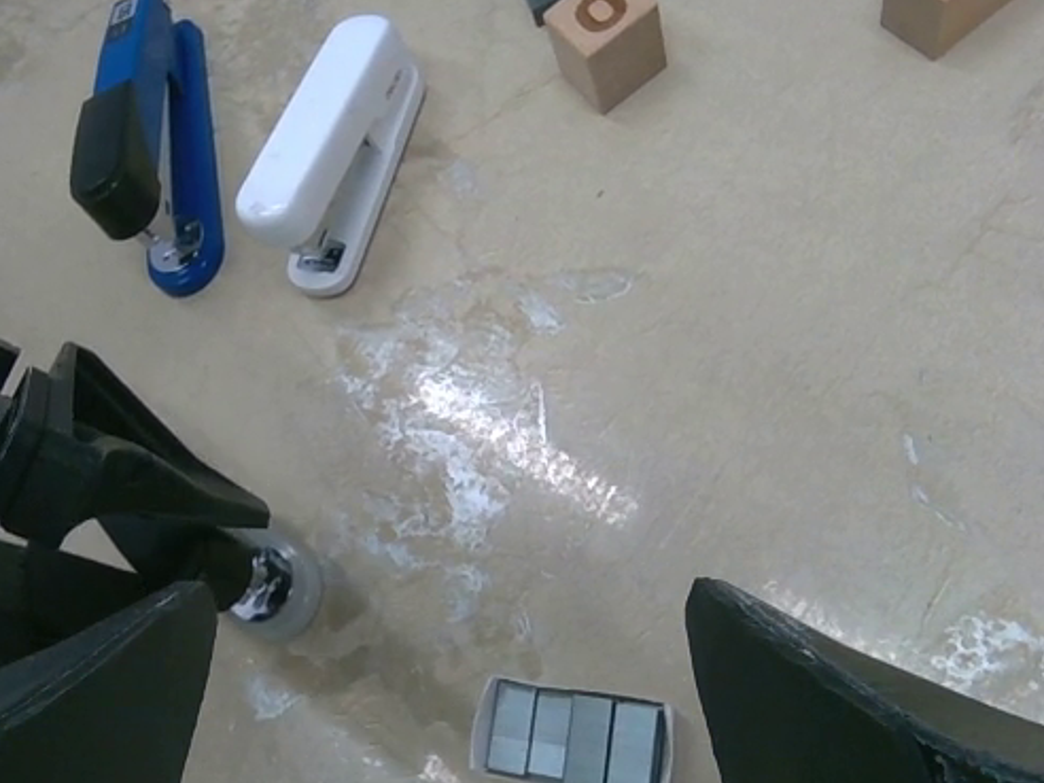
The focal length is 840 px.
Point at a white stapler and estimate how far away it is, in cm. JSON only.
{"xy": [317, 187], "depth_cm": 29.9}
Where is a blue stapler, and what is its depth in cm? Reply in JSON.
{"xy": [143, 168], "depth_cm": 32.6}
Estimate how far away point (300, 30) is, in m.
0.387
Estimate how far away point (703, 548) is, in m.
0.258
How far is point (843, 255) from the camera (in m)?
0.266
